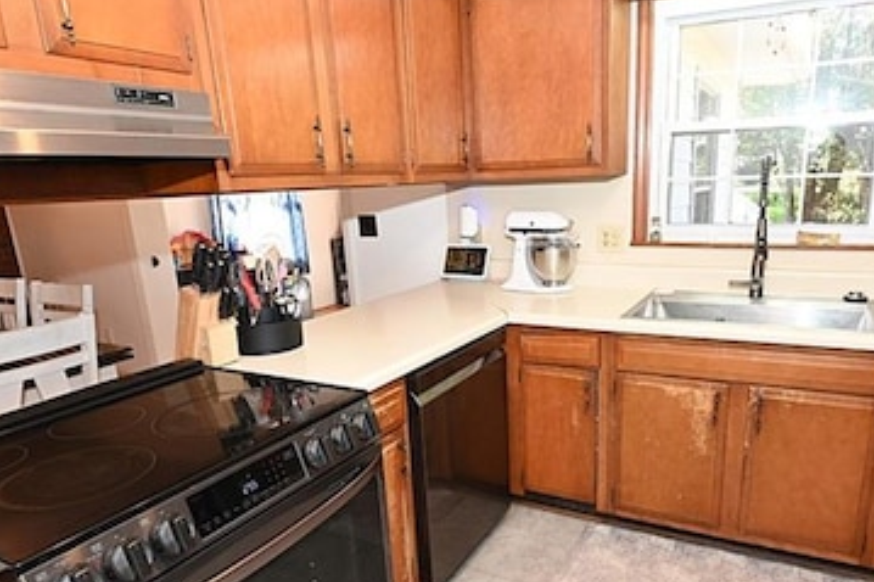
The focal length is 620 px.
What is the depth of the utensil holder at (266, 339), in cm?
186.4
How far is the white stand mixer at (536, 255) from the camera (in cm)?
264.8
